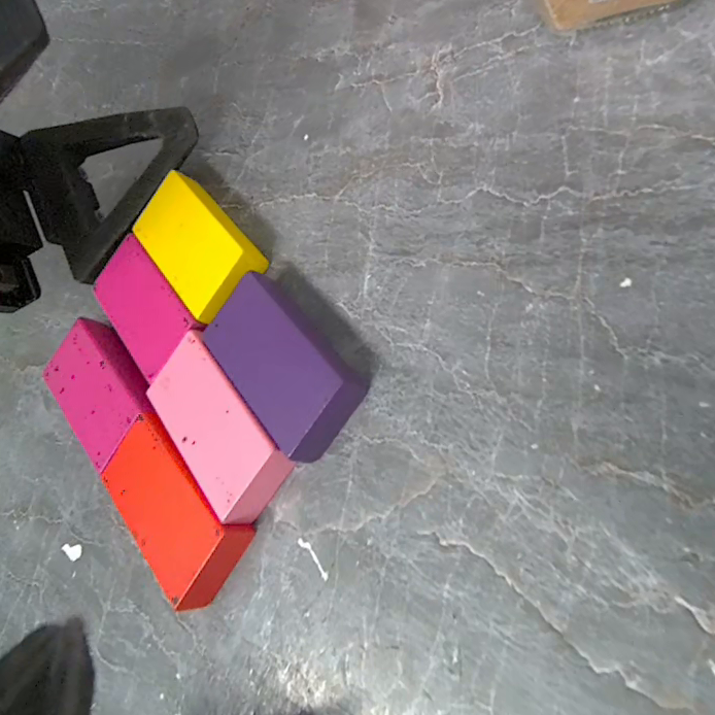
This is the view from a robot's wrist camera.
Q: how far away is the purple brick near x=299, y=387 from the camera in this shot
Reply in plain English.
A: The distance from the camera to the purple brick near x=299, y=387 comes out to 0.218 m.
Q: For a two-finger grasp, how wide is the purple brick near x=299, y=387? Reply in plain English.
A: The real-world width of the purple brick near x=299, y=387 is close to 0.033 m.
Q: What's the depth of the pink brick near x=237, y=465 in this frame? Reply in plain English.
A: The pink brick near x=237, y=465 has a depth from the camera of 0.221 m.
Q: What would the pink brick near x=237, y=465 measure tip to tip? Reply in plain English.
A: The longest measurement of the pink brick near x=237, y=465 is around 0.061 m.
